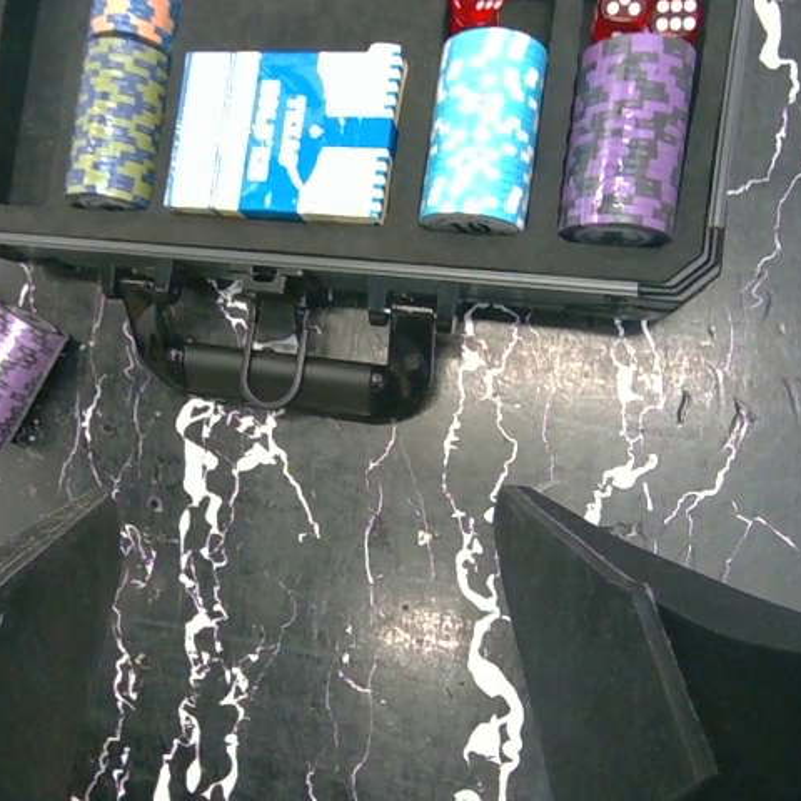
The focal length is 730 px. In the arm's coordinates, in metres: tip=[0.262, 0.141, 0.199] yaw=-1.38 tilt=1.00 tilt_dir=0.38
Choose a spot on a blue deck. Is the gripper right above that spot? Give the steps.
Blue deck: pixel (282, 136)
Where the gripper would land: (425, 489)
Error right in the picture ≈ -0.042 m
Error up in the picture ≈ 0.140 m
Picture right, in the arm's axes = (cos(yaw), sin(yaw)) = (cos(-1.38), sin(-1.38)) = (0.190, -0.982)
Picture up, in the arm's axes = (-sin(yaw), cos(yaw)) = (0.982, 0.190)
Move = error right × picture right + error up × picture up = -0.042 × (0.190, -0.982) + 0.140 × (0.982, 0.190) = (0.130, 0.068) m
Goal = tip + move = (0.262, 0.141) + (0.130, 0.068) = (0.392, 0.209) m
Distance to move = √(0.130² + 0.068²) = 0.147 m
Lined up (within 0.02 m)? 0.147 ≥ 0.02, so no
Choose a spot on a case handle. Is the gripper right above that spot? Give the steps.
Case handle: pixel (277, 357)
Where the gripper would land: (425, 489)
Error right in the picture ≈ -0.060 m
Error up in the picture ≈ 0.059 m
Picture right, in the arm's axes = (cos(yaw), sin(yaw)) = (cos(-1.38), sin(-1.38)) = (0.190, -0.982)
Picture up, in the arm's axes = (-sin(yaw), cos(yaw)) = (0.982, 0.190)
Move = error right × picture right + error up × picture up = -0.060 × (0.190, -0.982) + 0.059 × (0.982, 0.190) = (0.047, 0.070) m
Goal = tip + move = (0.262, 0.141) + (0.047, 0.070) = (0.309, 0.211) m
Distance to move = √(0.047² + 0.070²) = 0.084 m
Lined up (within 0.02 m)? 0.084 ≥ 0.02, so no
